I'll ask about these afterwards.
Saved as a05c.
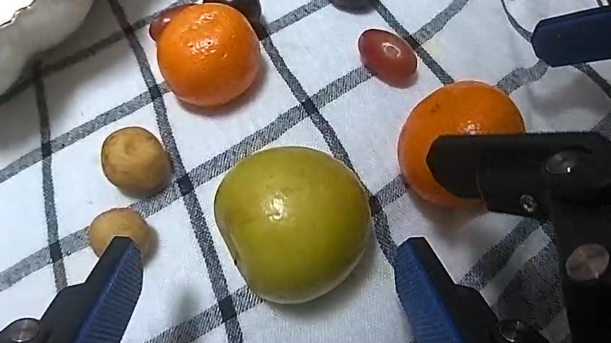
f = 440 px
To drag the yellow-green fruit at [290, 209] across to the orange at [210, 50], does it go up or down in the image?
up
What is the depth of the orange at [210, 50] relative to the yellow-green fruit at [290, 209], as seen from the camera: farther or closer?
farther
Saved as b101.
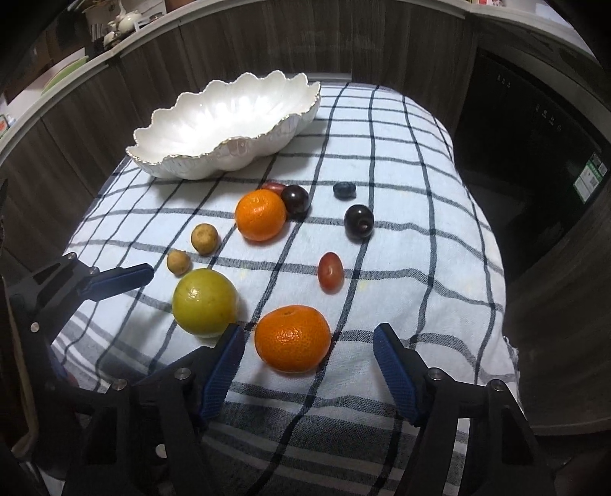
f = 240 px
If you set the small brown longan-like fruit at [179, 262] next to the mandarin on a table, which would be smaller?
small brown longan-like fruit
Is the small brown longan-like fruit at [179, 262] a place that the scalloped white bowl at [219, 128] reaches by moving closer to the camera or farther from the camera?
closer
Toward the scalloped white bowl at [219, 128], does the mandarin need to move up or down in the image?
up
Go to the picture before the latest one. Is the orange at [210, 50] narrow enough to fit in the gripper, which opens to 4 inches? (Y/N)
Y
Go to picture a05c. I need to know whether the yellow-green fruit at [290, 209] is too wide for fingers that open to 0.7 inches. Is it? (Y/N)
Y
